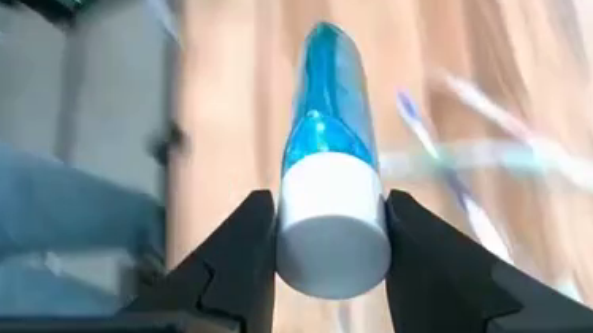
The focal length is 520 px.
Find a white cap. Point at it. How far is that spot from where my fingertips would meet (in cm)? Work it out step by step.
Where the fingertips would meet: at (329, 214), depth: about 10.9 cm
White cap: at (333, 252), depth: about 9.0 cm
Forward = object depth - fingertip depth = 9.0 - 10.9 = -1.9 cm
Right of the fingertips: about -0.1 cm
Down from the fingertips: about 0.3 cm
Total distance = sqrt(forward^2 + right^2 + down^2) = sqrt((-1.9)^2 + (-0.1)^2 + 0.3^2) = 1.9 cm
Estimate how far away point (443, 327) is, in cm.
7.1
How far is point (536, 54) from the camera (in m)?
0.428
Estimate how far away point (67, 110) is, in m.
2.185
